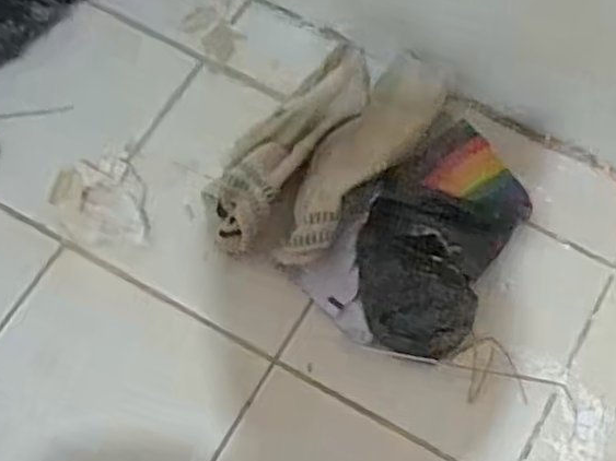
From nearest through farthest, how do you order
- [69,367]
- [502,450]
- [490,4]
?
[502,450] → [69,367] → [490,4]

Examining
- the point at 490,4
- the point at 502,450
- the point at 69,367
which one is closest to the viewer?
the point at 502,450

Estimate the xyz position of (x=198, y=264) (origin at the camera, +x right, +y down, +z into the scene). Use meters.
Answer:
(-0.086, 0.028, 0.599)

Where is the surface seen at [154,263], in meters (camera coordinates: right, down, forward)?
(-0.121, 0.028, 0.603)

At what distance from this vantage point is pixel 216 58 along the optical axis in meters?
0.675

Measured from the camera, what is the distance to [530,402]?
1.731 ft

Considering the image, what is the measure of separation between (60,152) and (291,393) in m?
0.301

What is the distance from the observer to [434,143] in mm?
591

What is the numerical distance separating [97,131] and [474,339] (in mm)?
380

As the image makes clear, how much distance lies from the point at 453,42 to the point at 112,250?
0.337 metres

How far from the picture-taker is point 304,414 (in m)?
0.551

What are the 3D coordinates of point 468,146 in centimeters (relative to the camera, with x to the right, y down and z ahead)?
(13.3, -6.9, 59.7)

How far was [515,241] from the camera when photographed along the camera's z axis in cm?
56.0

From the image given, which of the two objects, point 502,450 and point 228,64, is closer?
point 502,450

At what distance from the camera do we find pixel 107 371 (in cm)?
57.9

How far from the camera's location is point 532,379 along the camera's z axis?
0.534m

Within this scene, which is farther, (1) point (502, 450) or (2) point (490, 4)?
(2) point (490, 4)

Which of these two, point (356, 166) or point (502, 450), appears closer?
point (502, 450)

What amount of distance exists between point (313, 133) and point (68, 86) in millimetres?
225

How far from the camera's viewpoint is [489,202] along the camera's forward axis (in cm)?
56.1

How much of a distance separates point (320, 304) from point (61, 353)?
0.201m

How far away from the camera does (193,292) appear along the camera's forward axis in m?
0.594

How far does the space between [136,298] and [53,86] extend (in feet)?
0.692
